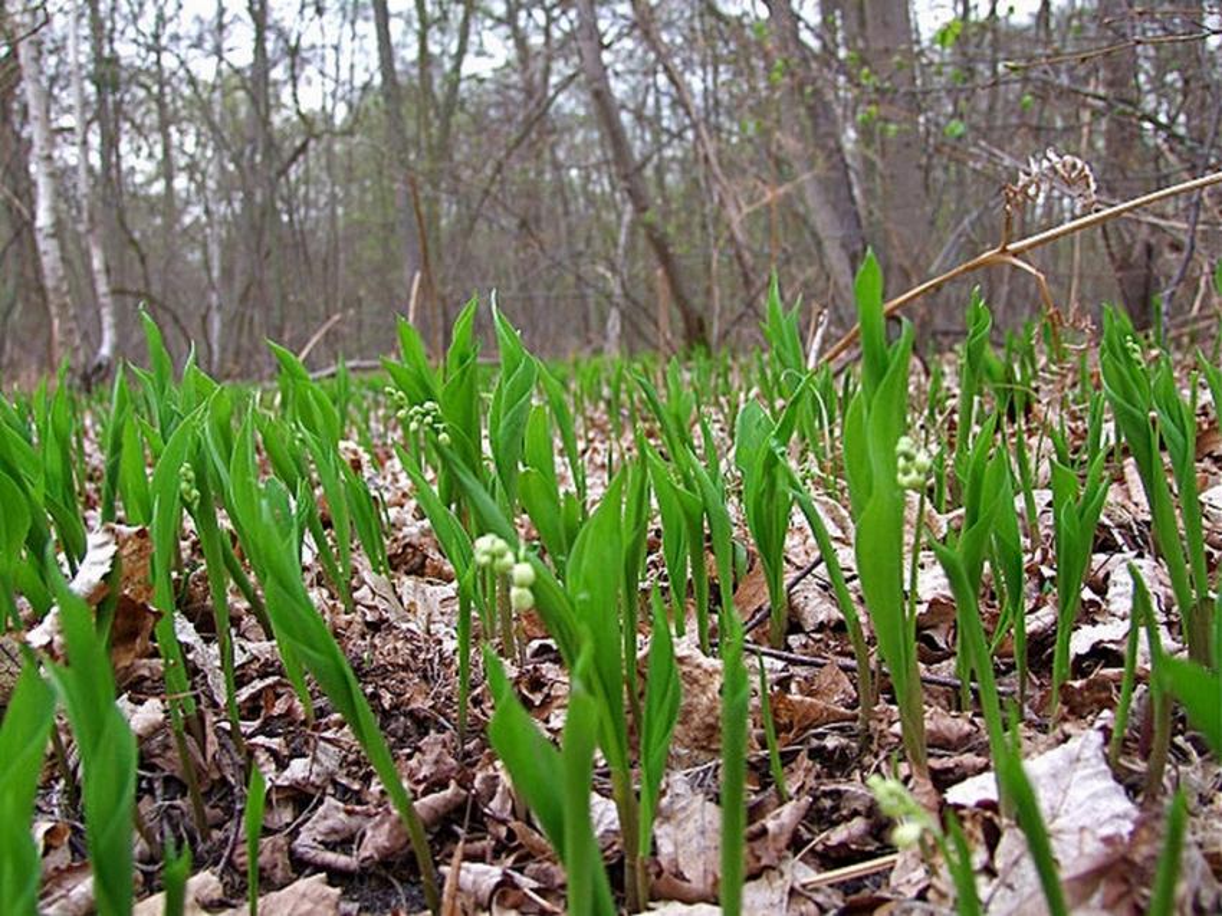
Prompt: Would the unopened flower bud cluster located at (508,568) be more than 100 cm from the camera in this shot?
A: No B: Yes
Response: A

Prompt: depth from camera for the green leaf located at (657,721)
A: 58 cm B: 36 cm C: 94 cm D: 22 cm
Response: A

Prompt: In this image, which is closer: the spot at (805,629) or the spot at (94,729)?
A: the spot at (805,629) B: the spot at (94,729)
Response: B

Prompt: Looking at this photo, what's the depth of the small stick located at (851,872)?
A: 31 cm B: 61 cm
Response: B

